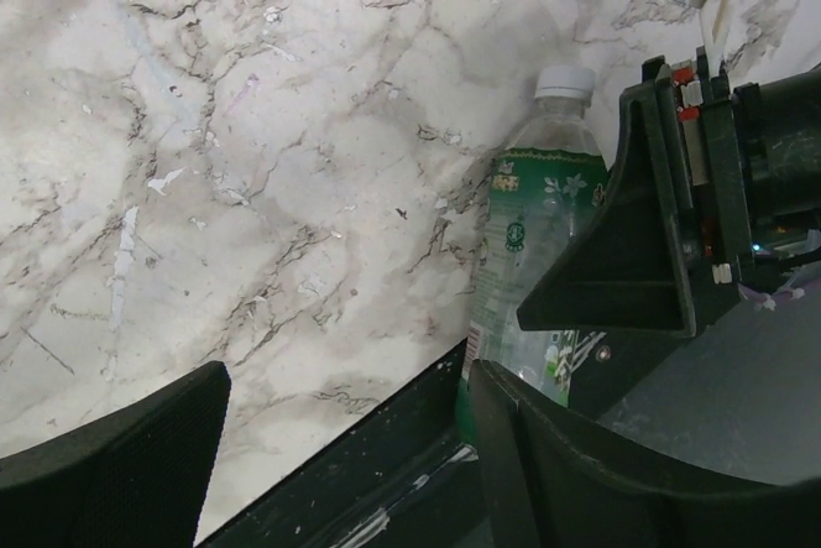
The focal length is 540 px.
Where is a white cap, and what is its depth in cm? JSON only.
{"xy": [566, 81], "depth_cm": 30.5}
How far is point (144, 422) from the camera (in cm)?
9.7
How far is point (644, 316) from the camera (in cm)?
23.2
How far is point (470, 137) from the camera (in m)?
0.317
